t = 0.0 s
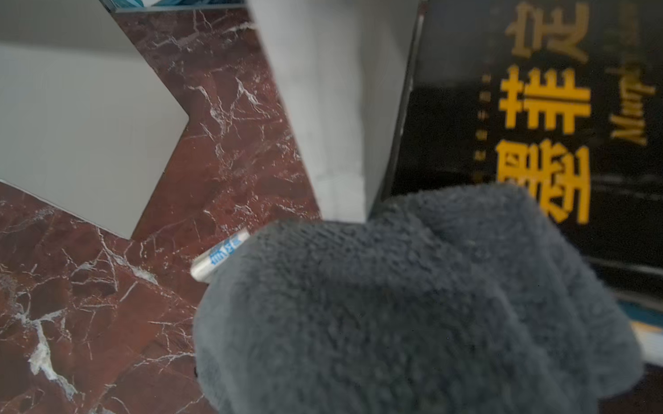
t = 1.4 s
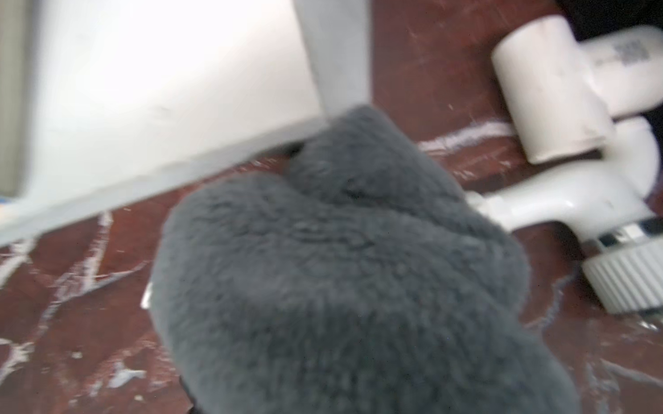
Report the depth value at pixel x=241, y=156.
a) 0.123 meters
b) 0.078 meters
b) 0.078 meters
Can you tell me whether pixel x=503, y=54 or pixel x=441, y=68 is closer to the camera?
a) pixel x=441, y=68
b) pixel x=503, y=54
b) pixel x=503, y=54
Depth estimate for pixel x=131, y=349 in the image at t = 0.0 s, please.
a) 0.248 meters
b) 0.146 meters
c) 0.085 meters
a) 0.248 meters
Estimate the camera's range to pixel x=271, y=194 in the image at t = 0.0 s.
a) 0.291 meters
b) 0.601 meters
a) 0.291 meters
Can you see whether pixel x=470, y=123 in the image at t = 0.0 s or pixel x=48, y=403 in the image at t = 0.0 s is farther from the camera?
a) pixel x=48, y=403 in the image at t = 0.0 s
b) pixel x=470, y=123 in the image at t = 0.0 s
a) pixel x=48, y=403 in the image at t = 0.0 s
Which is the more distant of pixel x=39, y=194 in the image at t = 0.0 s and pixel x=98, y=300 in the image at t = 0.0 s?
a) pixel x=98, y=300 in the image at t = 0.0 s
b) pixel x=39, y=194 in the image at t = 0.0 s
a) pixel x=98, y=300 in the image at t = 0.0 s
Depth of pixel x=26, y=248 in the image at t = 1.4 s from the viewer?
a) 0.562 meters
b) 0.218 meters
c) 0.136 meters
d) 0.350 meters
b) 0.218 meters
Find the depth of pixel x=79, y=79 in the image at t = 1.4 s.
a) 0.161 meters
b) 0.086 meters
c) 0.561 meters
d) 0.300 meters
b) 0.086 meters
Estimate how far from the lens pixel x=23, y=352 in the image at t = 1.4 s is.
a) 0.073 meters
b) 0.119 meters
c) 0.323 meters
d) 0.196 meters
d) 0.196 meters
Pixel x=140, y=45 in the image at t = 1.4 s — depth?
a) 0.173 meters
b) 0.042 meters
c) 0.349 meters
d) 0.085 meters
d) 0.085 meters
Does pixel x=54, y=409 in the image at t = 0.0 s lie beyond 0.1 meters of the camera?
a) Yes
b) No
a) Yes
